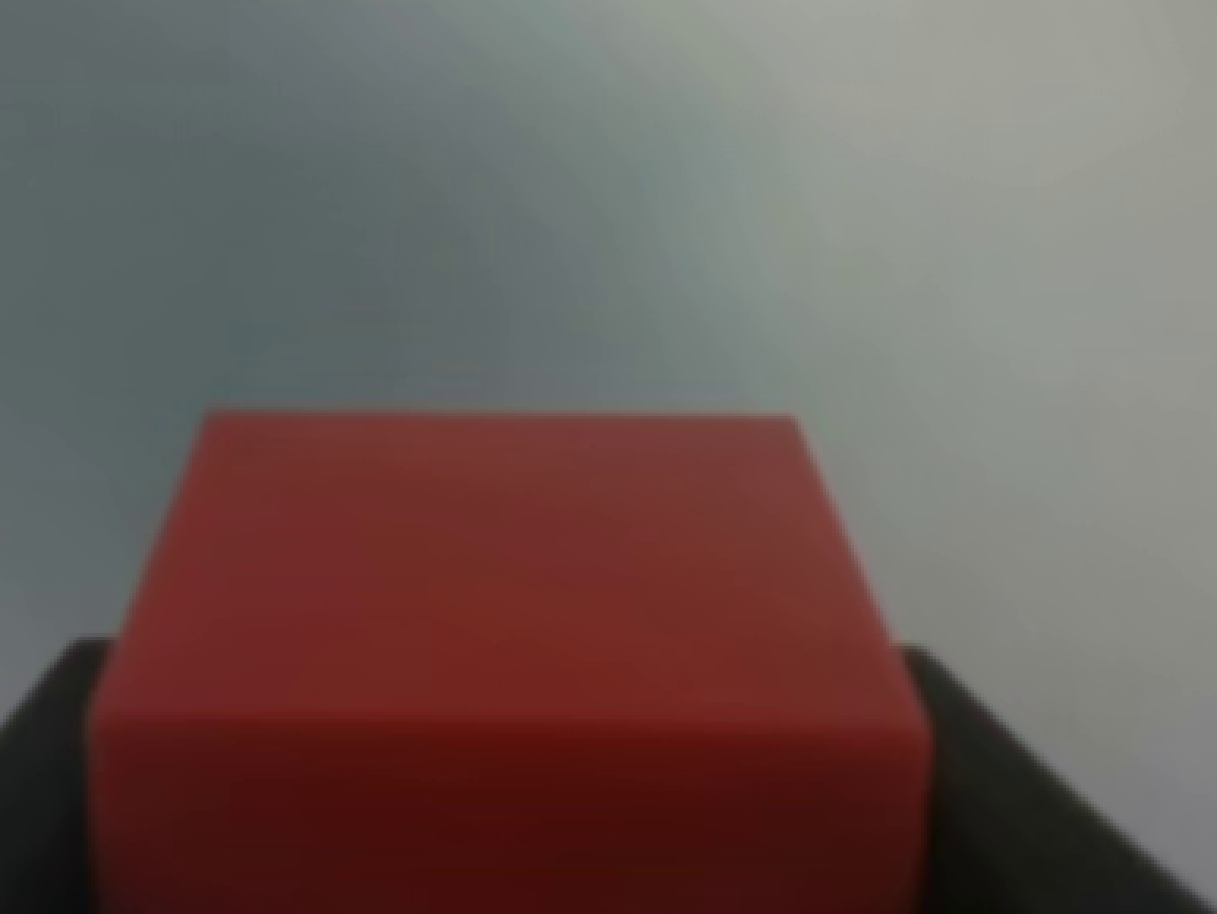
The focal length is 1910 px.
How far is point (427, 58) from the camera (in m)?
0.231
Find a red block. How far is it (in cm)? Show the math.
Pixel: (483, 701)
Opposite edges: (96, 702), (915, 702)
Size in pixels = 915 - 96 = 819 px
True size: about 4.1 cm
Distance = focal length * true size / size in pixels = 1910 * 4.1 / 819 = 9.6 cm
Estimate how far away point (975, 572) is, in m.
0.249
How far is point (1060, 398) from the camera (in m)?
0.242
